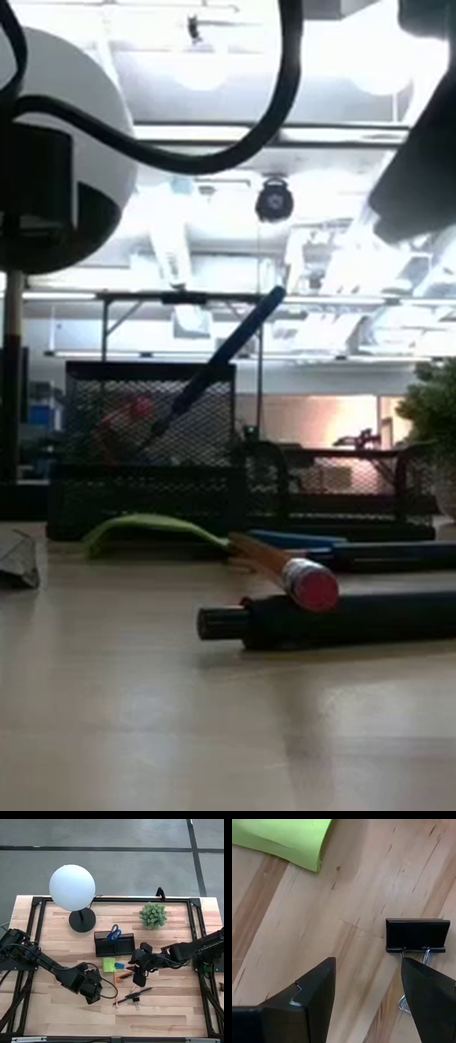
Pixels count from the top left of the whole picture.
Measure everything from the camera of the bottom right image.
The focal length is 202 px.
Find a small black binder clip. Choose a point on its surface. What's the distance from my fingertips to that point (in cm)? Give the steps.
Where the fingertips would meet: pixel (372, 967), depth ≈ 11.0 cm
Small black binder clip: pixel (418, 935), depth ≈ 11.1 cm
Forward = object depth - fingertip depth = 11.1 - 11.0 = 0.1 cm
Right of the fingertips ≈ 2.5 cm
Down from the fingertips ≈ -1.7 cm
Total distance = √(forward² + right² + down²) = √(0.1² + 2.5² + (-1.7)²) = 3.0 cm
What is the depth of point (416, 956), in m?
0.119
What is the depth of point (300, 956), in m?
0.123
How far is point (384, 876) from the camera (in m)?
0.122
